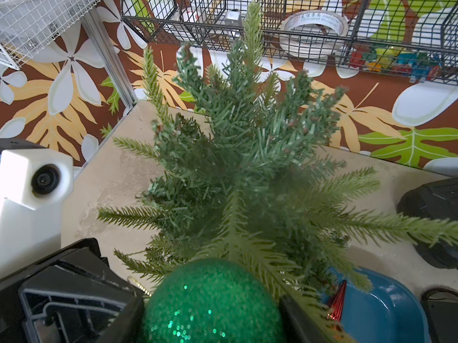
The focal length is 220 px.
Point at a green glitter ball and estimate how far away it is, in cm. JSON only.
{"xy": [213, 336], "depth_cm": 6.8}
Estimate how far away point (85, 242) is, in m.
0.191
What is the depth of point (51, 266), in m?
0.143
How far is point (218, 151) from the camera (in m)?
0.164
